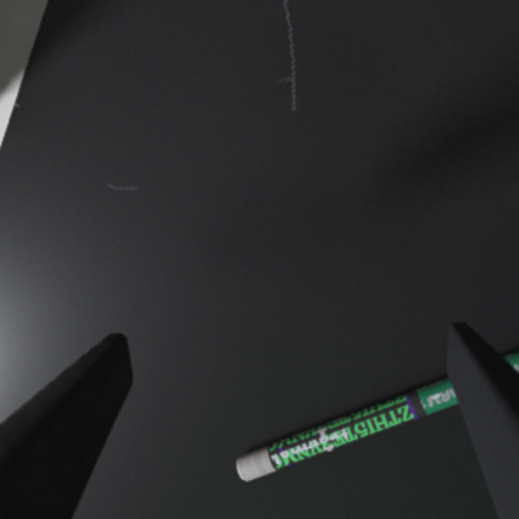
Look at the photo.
distance from camera to the pen at pixel (411, 405) (cm)?
Answer:
19.2 centimetres
to point at the pen at pixel (411, 405) how must the gripper move in left right and up down
(in cm)
Answer:
3.9 centimetres right / 3.9 centimetres down
Along the approach axis, how far is pixel (404, 400) ahead of the jaws (cm)?
Answer:
3.8 centimetres
How much farther forward along the gripper's pointing direction is pixel (55, 42) than the fingertips (cm)?
Answer:
5.5 centimetres
